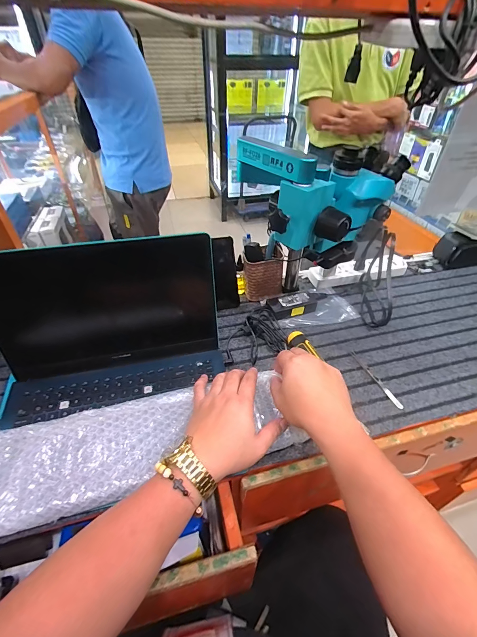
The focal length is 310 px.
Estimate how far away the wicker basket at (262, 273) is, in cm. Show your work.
Opposite edges: (259, 245), (259, 301)
True size across the view ≈ 13.3 cm
Apparent size = 301 - 245 = 56 px
Depth = focal length * true size / apparent size = 310 * 13.3 / 56 = 73.6 cm
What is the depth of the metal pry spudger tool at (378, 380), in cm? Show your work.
Opposite edges: (351, 353), (403, 410)
True size across the view ≈ 14.3 cm
Apparent size = sqrt((403 - 351)^2 + (410 - 353)^2) = 77 px
Depth = focal length * true size / apparent size = 310 * 14.3 / 77 = 57.6 cm
